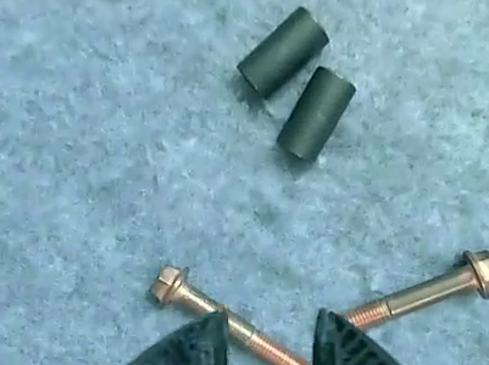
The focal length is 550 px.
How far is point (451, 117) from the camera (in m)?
0.222
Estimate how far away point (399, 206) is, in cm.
22.6
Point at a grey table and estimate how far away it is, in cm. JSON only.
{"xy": [15, 117], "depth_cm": 23.3}
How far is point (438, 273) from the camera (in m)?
0.228
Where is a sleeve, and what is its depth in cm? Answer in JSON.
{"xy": [282, 52], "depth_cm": 20.9}
